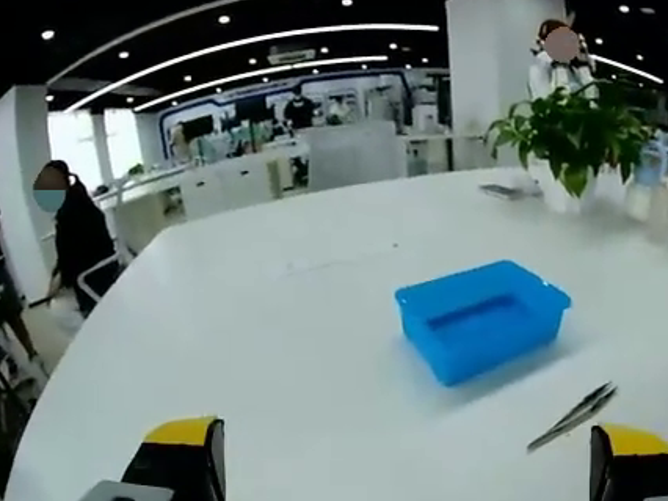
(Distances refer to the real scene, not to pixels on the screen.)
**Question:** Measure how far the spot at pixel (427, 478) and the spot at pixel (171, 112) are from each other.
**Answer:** 621.5 cm

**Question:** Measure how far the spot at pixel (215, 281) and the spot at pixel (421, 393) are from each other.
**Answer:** 45.4 cm

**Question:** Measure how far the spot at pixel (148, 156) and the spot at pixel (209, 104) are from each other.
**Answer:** 135.0 cm

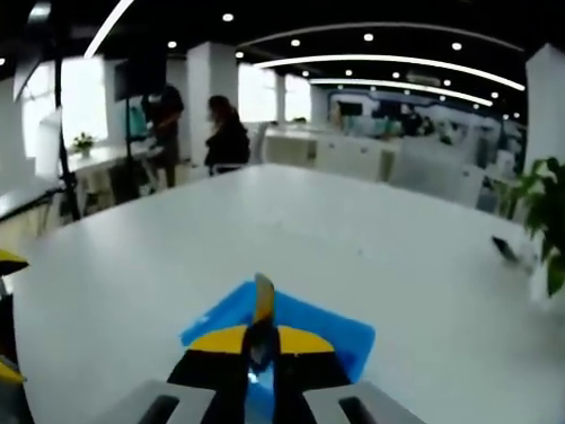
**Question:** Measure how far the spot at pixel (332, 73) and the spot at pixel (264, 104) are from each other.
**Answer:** 189.5 cm

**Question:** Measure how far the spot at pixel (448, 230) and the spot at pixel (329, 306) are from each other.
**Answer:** 47.2 cm

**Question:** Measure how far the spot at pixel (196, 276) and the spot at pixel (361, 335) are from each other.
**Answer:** 27.7 cm

